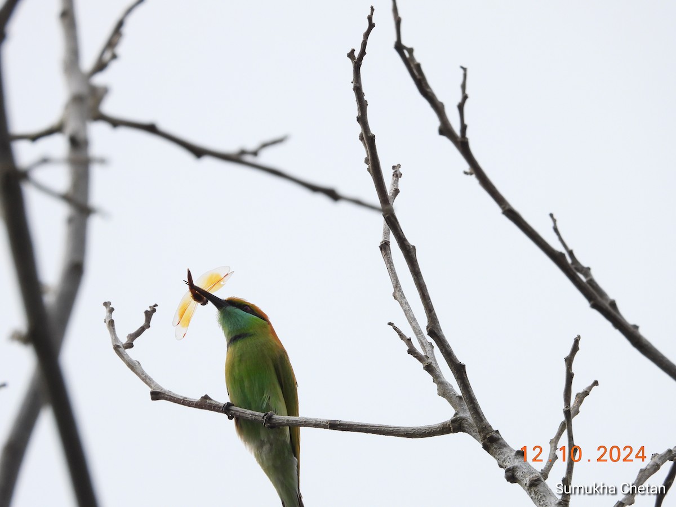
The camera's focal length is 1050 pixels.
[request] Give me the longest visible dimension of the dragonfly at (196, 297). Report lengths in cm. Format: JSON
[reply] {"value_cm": 4.7}
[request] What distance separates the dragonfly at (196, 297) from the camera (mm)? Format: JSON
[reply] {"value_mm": 575}
